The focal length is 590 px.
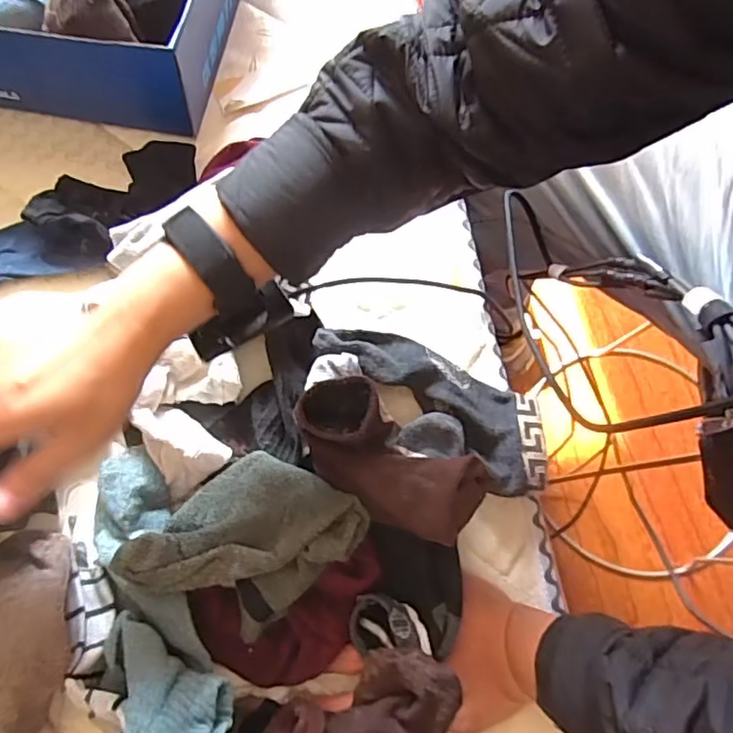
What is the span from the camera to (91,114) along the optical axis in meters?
0.507

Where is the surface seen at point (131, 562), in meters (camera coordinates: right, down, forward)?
(-0.151, 0.124, 0.372)

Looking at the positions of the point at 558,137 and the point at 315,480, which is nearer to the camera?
the point at 558,137

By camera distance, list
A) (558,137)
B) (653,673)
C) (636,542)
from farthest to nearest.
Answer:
1. (636,542)
2. (653,673)
3. (558,137)

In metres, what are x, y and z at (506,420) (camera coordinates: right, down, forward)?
(0.105, 0.040, 0.480)

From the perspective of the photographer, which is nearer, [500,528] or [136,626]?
[136,626]

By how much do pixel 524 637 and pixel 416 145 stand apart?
335mm

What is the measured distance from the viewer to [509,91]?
10.66 inches

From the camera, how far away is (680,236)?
0.510 meters

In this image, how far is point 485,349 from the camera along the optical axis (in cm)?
51.1

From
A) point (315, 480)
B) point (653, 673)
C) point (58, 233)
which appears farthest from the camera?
point (58, 233)

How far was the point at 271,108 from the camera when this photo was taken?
1.752 feet

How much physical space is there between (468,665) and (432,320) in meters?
0.255

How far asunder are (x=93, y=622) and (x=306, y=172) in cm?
33.0

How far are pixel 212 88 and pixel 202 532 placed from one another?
0.399 metres

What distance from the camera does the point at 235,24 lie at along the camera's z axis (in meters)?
0.566

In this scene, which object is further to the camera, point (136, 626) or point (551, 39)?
point (136, 626)

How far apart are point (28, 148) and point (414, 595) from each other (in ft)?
1.652

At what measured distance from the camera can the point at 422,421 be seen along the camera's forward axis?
0.458 m

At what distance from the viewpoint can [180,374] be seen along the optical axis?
43.9cm

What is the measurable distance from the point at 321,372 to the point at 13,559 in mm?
256

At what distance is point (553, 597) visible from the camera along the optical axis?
1.561 feet

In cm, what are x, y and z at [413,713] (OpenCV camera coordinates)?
(2.5, 20.7, 38.1)
